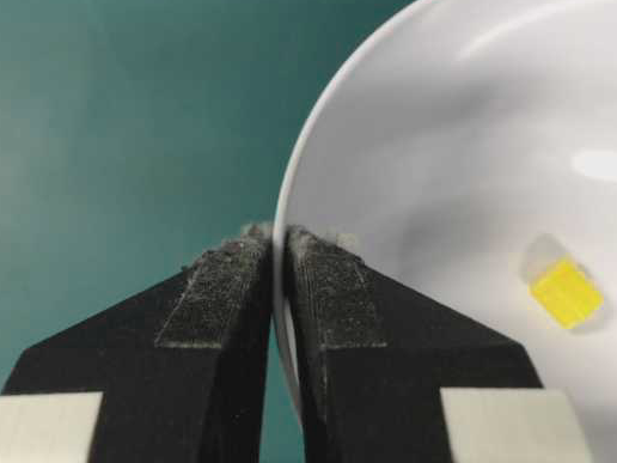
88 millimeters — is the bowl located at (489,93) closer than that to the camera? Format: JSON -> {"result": false}
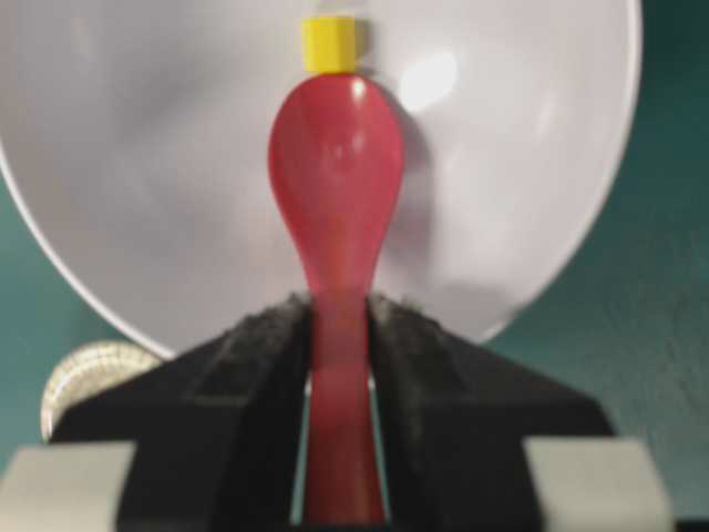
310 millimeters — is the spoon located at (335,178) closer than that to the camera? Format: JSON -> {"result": true}
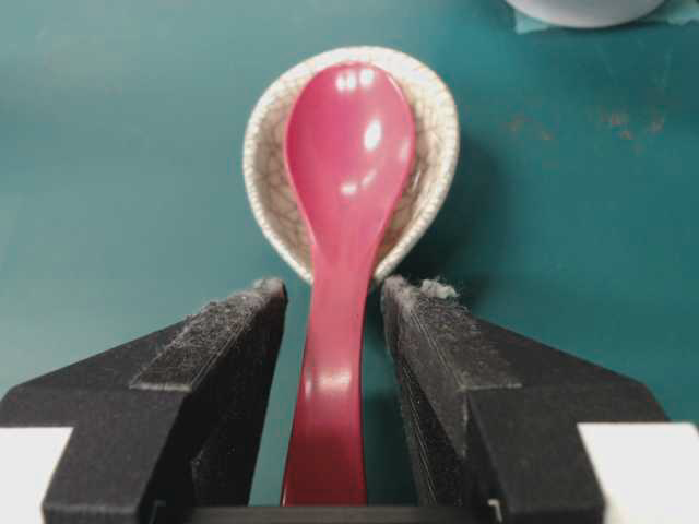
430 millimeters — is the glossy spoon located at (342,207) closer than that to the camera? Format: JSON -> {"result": true}
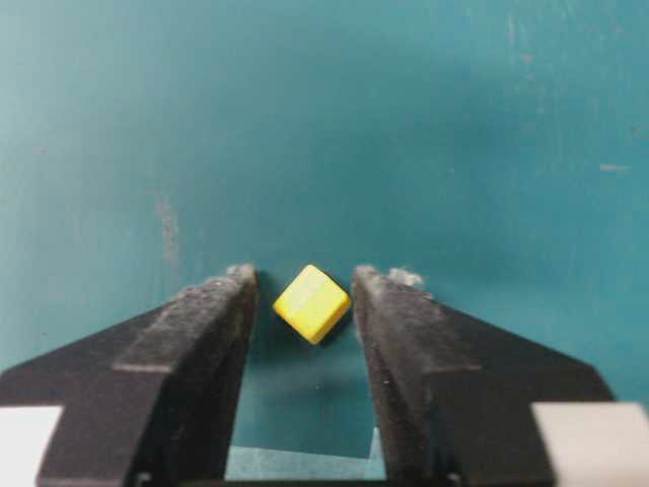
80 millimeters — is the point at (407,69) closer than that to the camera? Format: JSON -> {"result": false}
